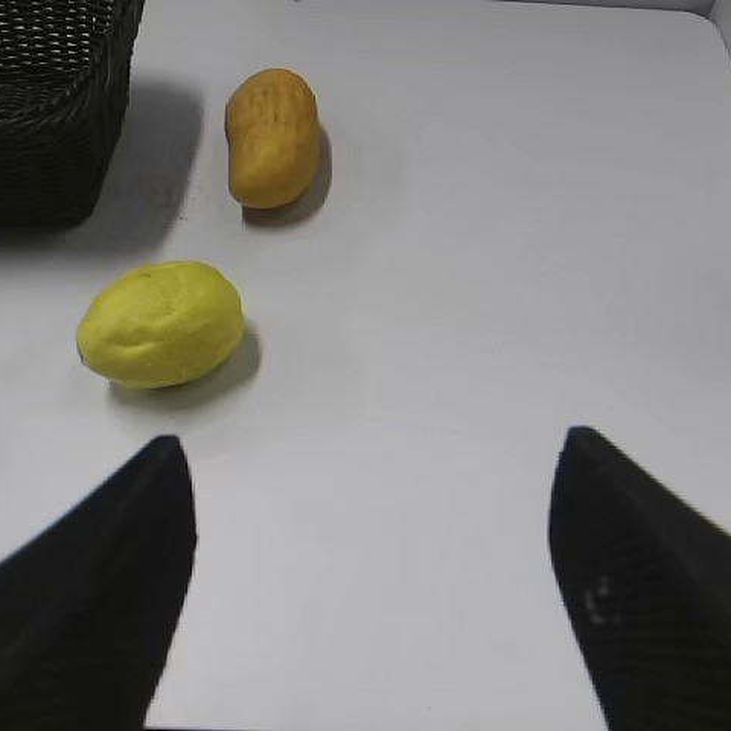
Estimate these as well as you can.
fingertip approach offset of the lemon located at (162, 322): 0.239 metres
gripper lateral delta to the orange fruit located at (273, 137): Left: 0.058 metres
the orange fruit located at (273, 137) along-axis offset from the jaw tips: 0.380 metres
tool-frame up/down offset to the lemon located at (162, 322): Down: 0.071 metres
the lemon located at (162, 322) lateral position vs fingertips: Left: 0.101 metres
